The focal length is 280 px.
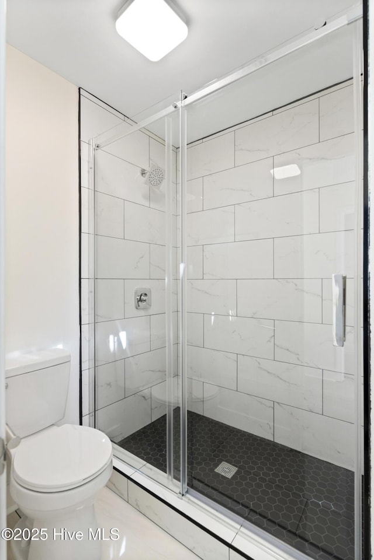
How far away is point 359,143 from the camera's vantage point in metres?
0.98

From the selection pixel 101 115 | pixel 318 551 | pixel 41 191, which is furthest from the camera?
pixel 101 115

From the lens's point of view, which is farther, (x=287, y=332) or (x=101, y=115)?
(x=101, y=115)

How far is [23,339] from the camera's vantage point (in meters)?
1.50

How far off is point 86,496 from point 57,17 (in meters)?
2.07

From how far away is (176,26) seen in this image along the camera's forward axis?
1296 millimetres

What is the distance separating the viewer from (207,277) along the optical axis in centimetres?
157

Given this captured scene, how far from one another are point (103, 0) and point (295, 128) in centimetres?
106

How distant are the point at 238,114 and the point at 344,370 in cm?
142

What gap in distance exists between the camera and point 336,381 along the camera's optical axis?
132cm

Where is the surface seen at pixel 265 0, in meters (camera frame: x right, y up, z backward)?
(0.34, 1.22, -1.22)

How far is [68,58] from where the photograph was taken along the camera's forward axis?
5.07ft

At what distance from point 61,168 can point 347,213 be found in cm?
159

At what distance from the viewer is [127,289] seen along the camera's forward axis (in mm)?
1787

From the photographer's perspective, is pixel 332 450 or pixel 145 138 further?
pixel 145 138

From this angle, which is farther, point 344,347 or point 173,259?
point 173,259

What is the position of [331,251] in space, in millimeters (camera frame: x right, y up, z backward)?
(665, 133, -1294)

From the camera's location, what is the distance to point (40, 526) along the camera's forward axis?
1133mm

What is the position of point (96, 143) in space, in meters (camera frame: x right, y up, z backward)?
(-0.60, 0.91, -1.87)

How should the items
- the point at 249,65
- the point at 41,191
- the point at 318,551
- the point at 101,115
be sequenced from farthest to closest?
the point at 101,115, the point at 41,191, the point at 249,65, the point at 318,551

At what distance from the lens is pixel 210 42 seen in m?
1.44

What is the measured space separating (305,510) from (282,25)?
2.25 m

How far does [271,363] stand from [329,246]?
0.69 metres
